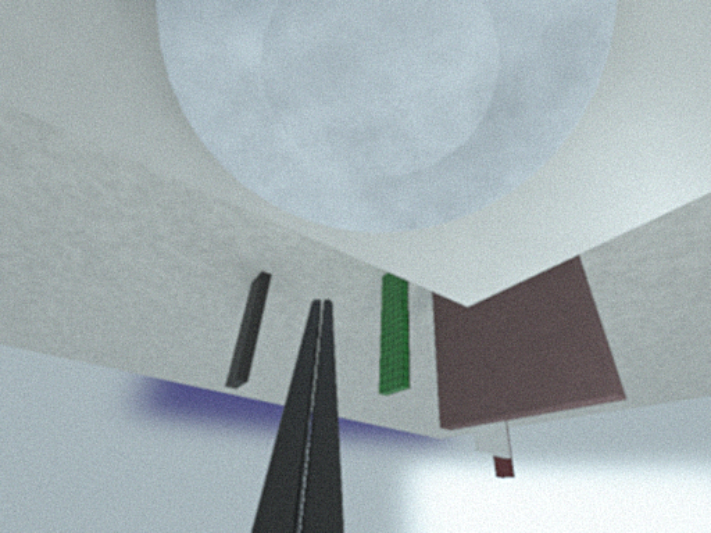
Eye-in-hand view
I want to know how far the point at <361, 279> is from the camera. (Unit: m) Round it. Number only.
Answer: 2.2
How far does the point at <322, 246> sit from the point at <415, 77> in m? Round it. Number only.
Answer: 1.7
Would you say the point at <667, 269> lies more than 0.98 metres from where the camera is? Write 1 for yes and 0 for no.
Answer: 1
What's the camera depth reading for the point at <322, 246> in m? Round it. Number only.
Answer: 1.9
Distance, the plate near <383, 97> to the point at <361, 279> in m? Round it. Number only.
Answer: 1.9
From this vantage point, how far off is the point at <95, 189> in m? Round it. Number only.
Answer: 1.7
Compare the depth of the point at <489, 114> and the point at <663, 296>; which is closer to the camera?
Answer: point at <489, 114>
